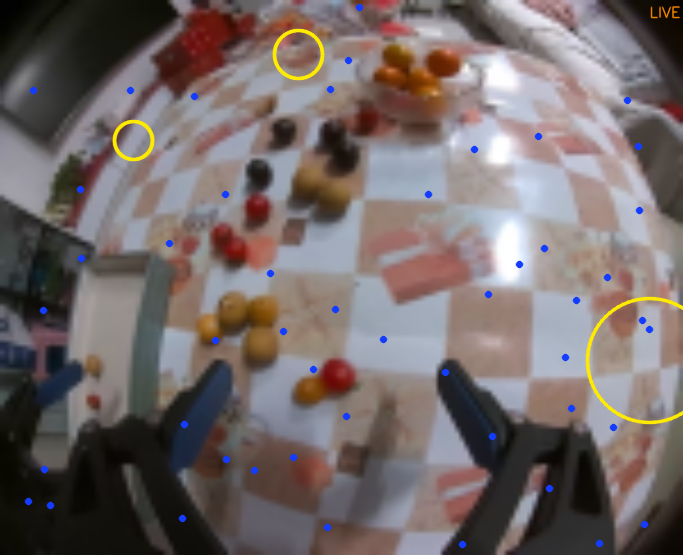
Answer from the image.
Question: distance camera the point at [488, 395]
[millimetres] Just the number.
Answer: 79

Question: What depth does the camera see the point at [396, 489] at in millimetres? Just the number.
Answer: 140

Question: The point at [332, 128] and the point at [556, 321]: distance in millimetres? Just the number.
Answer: 242

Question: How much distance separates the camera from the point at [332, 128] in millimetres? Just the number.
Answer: 202

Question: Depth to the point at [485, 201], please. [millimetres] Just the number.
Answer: 175

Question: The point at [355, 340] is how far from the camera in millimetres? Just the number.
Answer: 174

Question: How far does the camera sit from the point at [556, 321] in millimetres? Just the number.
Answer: 140

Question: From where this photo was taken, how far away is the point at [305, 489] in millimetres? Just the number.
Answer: 153

